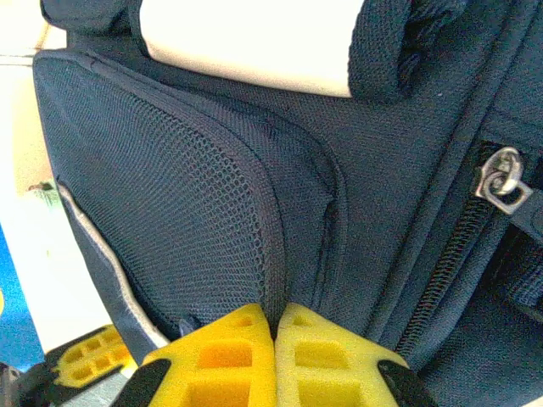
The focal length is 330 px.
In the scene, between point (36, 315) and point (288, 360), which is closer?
point (288, 360)

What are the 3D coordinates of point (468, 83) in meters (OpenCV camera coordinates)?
(0.059, -0.036, 0.098)

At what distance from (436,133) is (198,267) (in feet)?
0.29

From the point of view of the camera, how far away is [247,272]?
0.09m

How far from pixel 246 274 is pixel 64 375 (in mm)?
191

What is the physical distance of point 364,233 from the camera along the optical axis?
119mm

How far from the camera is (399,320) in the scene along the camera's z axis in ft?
0.42

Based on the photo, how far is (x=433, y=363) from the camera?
0.13 meters

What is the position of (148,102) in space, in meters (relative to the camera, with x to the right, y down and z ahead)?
(-0.043, -0.036, 0.117)

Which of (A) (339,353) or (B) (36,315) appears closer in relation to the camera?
(A) (339,353)

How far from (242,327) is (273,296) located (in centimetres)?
1.3

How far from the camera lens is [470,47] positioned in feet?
0.31

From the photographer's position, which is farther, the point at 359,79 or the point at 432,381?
the point at 432,381

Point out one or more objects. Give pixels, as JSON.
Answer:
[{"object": "mesh pocket", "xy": [178, 203]}]

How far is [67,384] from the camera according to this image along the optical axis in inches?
8.02

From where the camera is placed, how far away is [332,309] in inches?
4.94

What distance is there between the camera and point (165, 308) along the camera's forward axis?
0.14 meters

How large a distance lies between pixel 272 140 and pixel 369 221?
0.05 m
